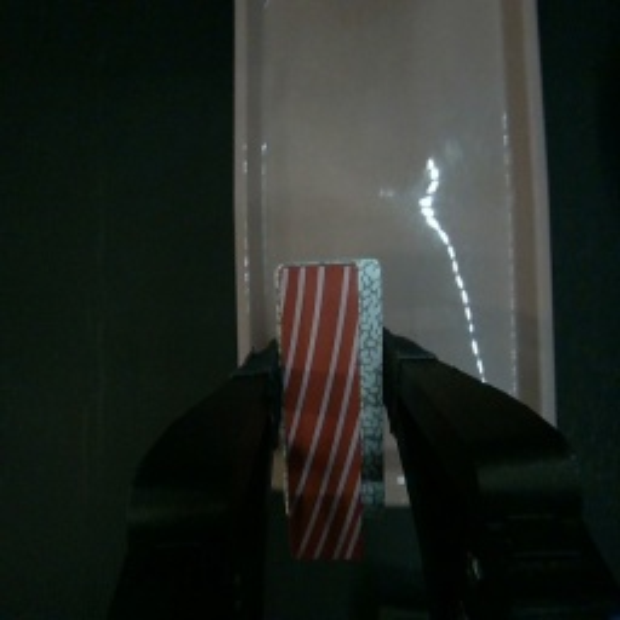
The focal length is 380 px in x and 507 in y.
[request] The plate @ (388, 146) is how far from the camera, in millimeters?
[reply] 201 millimeters
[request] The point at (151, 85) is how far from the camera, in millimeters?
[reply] 225 millimeters
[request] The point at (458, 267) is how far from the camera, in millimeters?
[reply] 193 millimeters
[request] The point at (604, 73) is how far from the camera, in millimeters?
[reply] 196 millimeters
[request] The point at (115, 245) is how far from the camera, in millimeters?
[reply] 221 millimeters
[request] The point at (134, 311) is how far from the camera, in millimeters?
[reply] 216 millimeters
